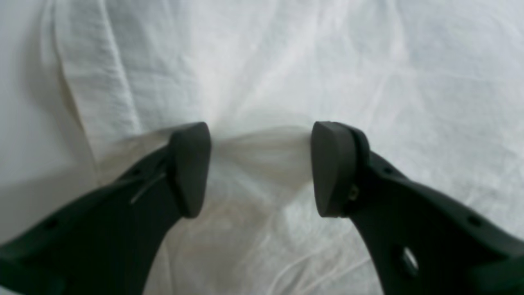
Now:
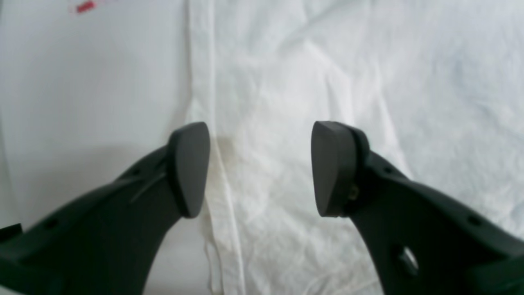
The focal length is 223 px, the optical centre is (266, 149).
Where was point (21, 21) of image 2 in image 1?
out of view
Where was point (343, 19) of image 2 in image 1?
out of view
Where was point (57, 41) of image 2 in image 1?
out of view
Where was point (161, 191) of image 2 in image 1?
on the gripper
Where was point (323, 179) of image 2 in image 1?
on the gripper
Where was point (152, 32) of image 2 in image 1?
out of view
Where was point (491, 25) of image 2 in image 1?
out of view
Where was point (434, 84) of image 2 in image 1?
out of view
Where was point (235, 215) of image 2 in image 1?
hidden
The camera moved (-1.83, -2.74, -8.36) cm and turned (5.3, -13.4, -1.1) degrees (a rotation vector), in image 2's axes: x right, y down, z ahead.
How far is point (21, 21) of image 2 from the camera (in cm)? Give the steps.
In image 1: out of view, so can't triangulate
Depth: about 25.6 cm
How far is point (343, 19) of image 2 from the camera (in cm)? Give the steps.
In image 1: out of view, so can't triangulate
Depth: about 17.7 cm
